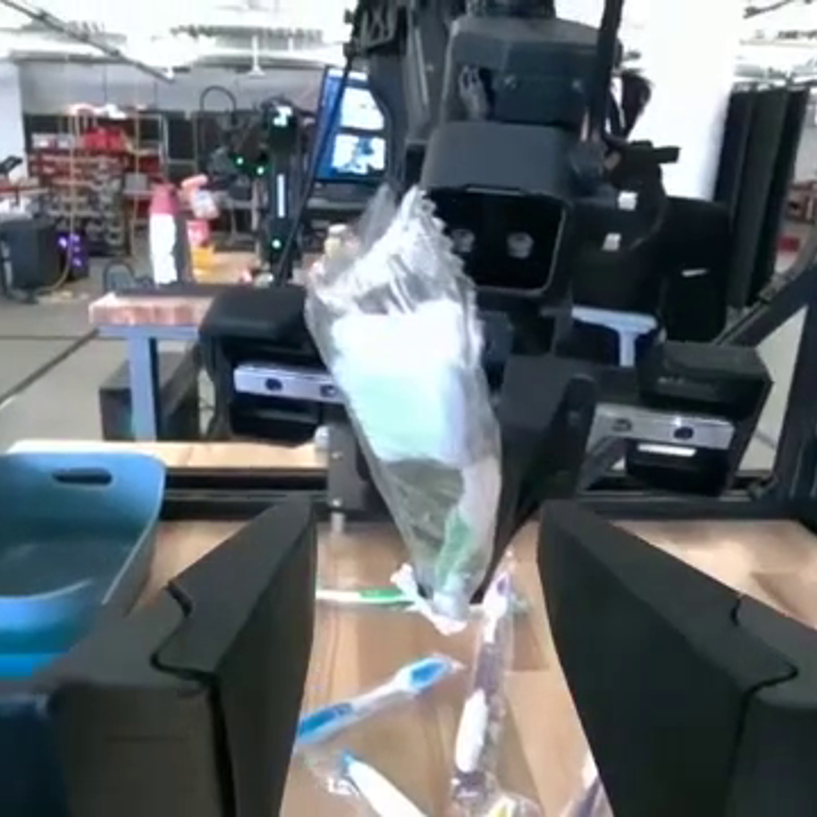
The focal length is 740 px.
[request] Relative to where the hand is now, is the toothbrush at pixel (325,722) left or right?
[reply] Left
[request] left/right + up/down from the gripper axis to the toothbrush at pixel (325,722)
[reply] 3.2 cm left and 25.0 cm down
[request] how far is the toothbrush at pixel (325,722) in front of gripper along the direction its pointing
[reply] 23.5 cm
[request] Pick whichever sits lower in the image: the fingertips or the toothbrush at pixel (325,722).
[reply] The toothbrush at pixel (325,722)
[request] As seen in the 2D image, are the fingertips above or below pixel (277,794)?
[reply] Above
